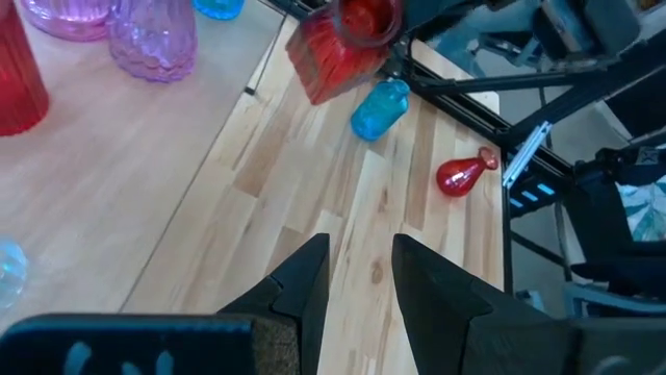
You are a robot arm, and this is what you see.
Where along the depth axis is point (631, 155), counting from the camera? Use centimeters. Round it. roughly 75 centimeters
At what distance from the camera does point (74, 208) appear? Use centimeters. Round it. roughly 23 centimeters
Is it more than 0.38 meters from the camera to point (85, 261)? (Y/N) N
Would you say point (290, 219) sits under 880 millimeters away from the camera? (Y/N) Y
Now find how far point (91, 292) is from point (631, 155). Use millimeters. roughly 992 millimeters
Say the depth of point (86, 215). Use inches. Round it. roughly 9 inches
